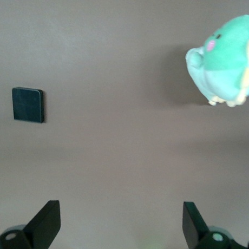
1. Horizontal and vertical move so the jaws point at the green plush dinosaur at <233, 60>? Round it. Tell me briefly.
0.15 meters to the right and 0.15 meters up, roughly.
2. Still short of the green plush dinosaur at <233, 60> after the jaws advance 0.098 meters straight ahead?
Yes.
